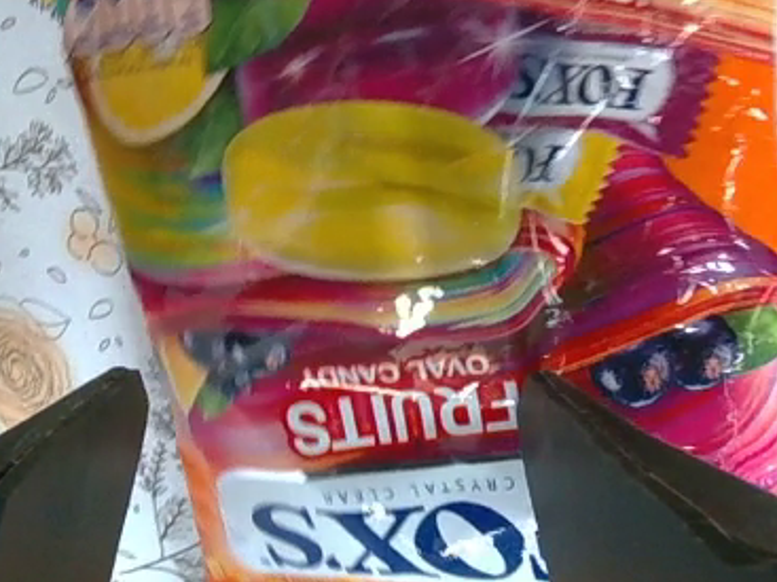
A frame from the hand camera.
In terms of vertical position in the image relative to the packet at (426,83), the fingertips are further down.
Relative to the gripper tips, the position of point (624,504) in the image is lower.
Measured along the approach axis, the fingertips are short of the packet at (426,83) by 24 millimetres.
